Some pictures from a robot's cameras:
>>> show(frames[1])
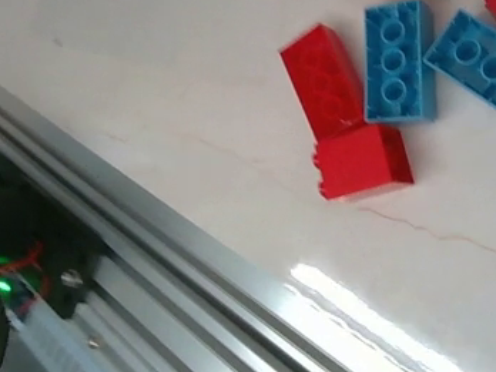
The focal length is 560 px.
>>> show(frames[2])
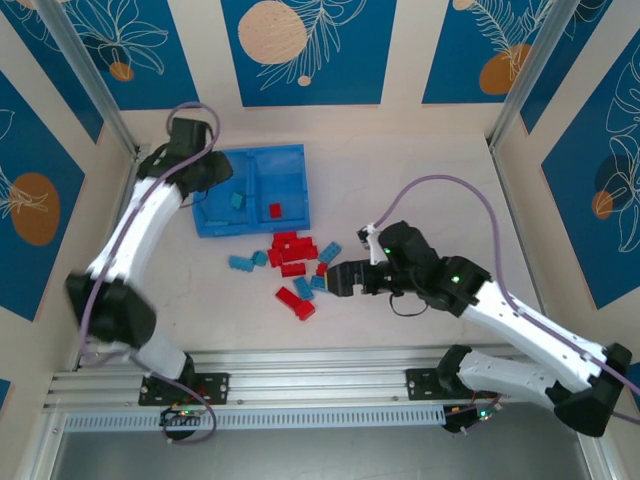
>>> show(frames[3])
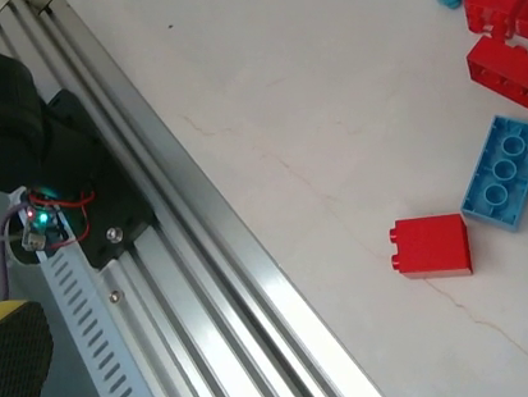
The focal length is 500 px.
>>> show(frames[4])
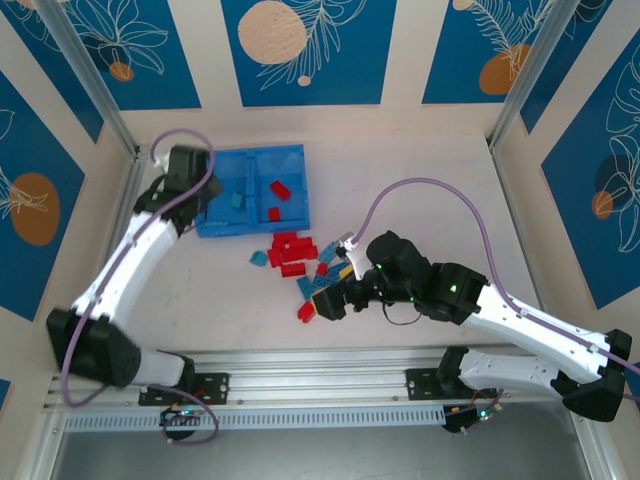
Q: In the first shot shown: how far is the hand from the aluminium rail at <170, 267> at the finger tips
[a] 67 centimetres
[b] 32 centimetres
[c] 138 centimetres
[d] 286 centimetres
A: b
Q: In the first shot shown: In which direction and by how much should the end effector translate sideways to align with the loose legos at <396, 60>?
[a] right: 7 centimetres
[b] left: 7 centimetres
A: a
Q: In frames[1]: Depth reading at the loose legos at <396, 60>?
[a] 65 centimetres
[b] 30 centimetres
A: b
